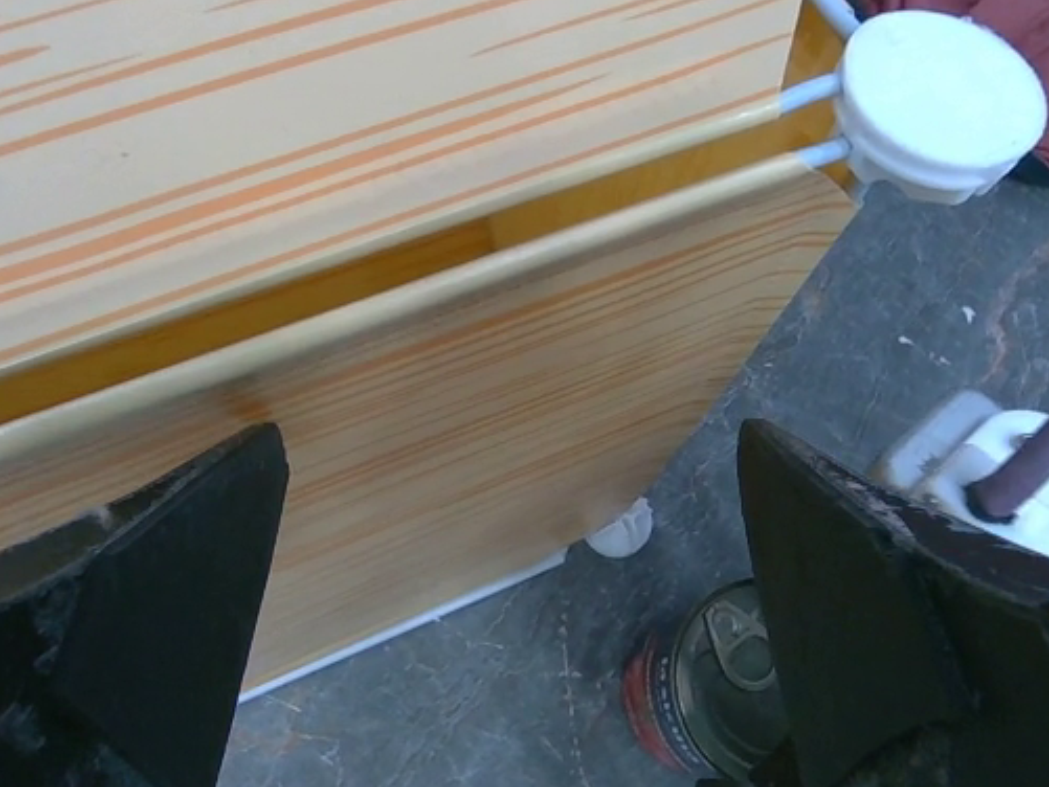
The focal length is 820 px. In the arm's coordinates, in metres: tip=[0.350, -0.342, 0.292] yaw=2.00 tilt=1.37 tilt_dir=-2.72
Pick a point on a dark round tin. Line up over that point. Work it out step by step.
Dark round tin: at (704, 706)
Spot straight below the gripper: (479, 642)
Offset right in the picture ≈ 0.079 m
Offset up in the picture ≈ -0.035 m
Picture right, in the arm's axes = (cos(yaw), sin(yaw)) = (cos(2.00), sin(2.00)) = (-0.416, 0.909)
Picture up, in the arm's axes = (-sin(yaw), cos(yaw)) = (-0.909, -0.416)
Move = offset right * picture right + offset up * picture up = 0.079 * (-0.416, 0.909) + (-0.035) * (-0.909, -0.416) = (-0.001, 0.086) m
New position = tip + move = (0.350, -0.342) + (-0.001, 0.086) = (0.349, -0.256) m
Distance to move = sqrt((-0.001)^2 + 0.086^2) = 0.086 m
Already lined up (within 0.02 m)? 0.086 >= 0.02, so no
